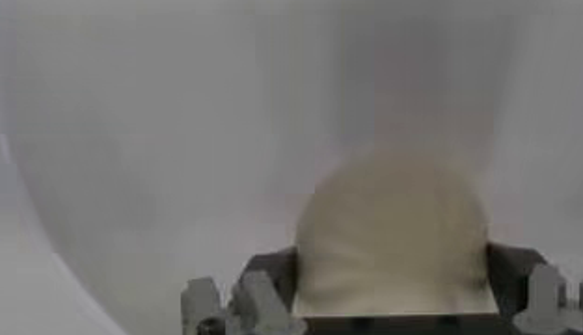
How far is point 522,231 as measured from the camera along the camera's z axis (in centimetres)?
27.0

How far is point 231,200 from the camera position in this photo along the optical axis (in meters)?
0.273

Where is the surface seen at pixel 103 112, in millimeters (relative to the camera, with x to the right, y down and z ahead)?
(-75, -23, 262)

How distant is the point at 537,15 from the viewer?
25.7 centimetres

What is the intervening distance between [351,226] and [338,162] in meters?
0.046

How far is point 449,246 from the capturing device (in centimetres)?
22.6

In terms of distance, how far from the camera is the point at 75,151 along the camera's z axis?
25.9 cm

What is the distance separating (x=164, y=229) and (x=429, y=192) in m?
0.112

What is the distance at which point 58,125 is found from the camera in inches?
10.13

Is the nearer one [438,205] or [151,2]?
[438,205]

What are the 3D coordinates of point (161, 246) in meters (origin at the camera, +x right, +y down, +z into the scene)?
(-0.053, 0.032, 0.268)

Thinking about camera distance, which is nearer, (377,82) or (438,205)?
(438,205)

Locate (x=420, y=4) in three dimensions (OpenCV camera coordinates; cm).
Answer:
(5.6, -7.1, 26.0)

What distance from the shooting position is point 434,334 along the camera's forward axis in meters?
0.157

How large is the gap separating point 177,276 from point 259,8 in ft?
0.387

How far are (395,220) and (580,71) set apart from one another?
11.4 cm

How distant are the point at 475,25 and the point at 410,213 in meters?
0.093

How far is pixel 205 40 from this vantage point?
0.867ft

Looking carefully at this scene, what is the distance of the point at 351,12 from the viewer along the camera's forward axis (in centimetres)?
26.2
